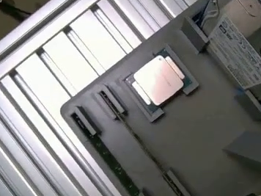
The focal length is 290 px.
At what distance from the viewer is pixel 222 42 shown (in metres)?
0.256

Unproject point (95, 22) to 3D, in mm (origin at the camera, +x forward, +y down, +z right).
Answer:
(333, -85, -40)

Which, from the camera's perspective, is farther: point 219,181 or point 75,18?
point 75,18

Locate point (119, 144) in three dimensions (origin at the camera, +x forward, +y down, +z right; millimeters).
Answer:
(311, 50, -11)

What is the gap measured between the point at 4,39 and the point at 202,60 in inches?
8.83

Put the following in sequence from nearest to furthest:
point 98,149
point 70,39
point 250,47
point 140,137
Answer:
point 250,47
point 98,149
point 140,137
point 70,39

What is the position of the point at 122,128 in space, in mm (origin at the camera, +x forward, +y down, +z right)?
(312, 34, -9)

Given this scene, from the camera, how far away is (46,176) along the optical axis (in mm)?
322

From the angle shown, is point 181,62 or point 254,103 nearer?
point 254,103

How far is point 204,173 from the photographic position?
11.84 inches

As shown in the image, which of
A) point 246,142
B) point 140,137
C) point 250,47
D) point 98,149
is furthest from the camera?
point 140,137

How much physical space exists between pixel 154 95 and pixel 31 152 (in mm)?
152

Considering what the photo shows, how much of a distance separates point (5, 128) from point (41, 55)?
3.61 inches

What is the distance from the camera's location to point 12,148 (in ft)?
1.070

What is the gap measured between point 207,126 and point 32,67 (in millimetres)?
206

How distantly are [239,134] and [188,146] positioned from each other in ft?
0.182

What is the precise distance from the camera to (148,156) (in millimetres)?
305

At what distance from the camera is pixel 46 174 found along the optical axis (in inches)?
12.67

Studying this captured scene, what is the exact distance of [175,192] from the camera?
28.2cm

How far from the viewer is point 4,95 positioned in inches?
13.09

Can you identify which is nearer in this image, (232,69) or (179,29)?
(232,69)

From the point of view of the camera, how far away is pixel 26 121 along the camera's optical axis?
0.329 meters
